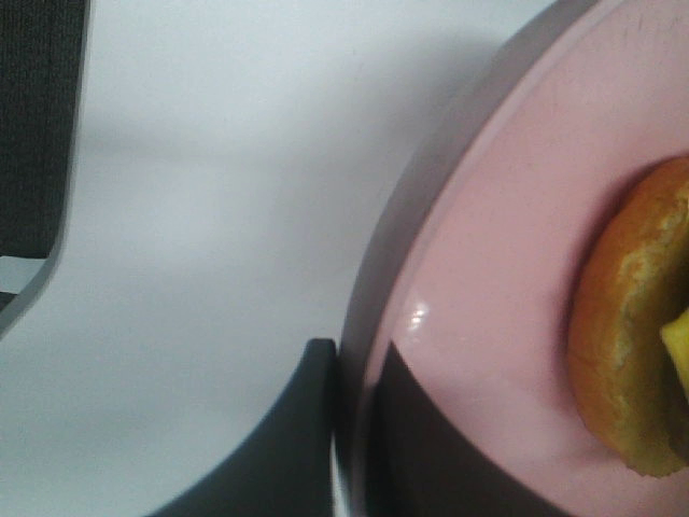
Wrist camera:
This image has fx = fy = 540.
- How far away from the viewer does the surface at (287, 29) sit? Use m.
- About 0.179 m.
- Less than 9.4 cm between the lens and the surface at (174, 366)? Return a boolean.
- False
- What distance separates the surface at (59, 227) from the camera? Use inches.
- I'd say 7.1 in.
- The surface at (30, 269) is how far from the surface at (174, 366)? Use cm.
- Looks like 6.1 cm.
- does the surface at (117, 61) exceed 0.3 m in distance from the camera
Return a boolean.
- False
